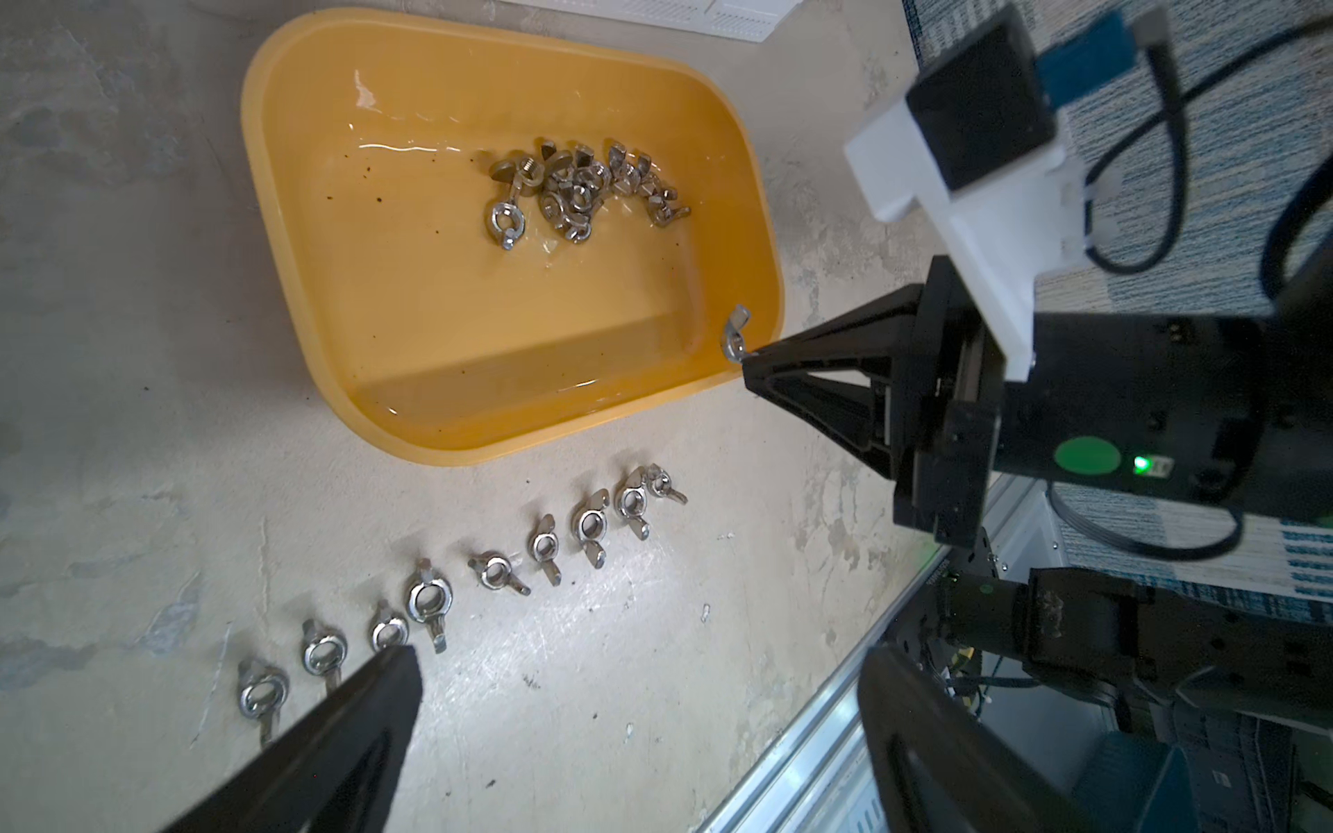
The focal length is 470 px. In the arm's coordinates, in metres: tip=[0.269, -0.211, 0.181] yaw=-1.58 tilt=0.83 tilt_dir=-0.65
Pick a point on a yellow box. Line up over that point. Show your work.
Yellow box: at (474, 351)
Where the gripper would land: (470, 566)
Error right in the image: about -0.003 m
Error up in the image: about 0.100 m
Image right, in the arm's axes = (cos(yaw), sin(yaw)) = (cos(-1.58), sin(-1.58)) = (-0.009, -1.000)
Image up, in the arm's axes = (-sin(yaw), cos(yaw)) = (1.000, -0.009)
Move = error right * image right + error up * image up = -0.003 * (-0.009, -1.000) + 0.100 * (1.000, -0.009) = (0.100, 0.002) m
Target = tip + move = (0.269, -0.211) + (0.100, 0.002) = (0.369, -0.209) m
Length of the move = sqrt(0.100^2 + 0.002^2) = 0.100 m
Lined up before the move (within 0.02 m)? 0.100 >= 0.02, so no
